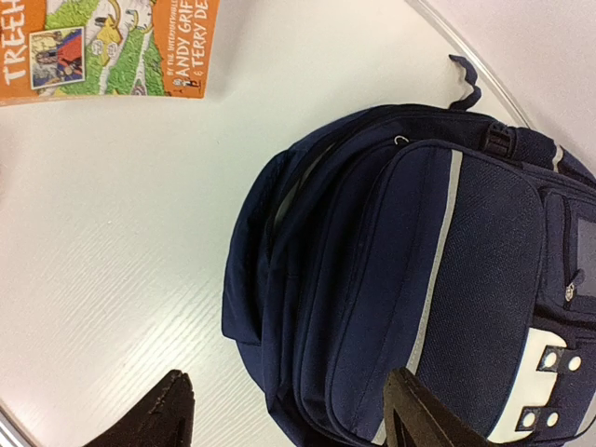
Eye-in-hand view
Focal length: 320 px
Q: Is it a move to the right to line the TCP up with the book located at (65, 48)?
A: nope
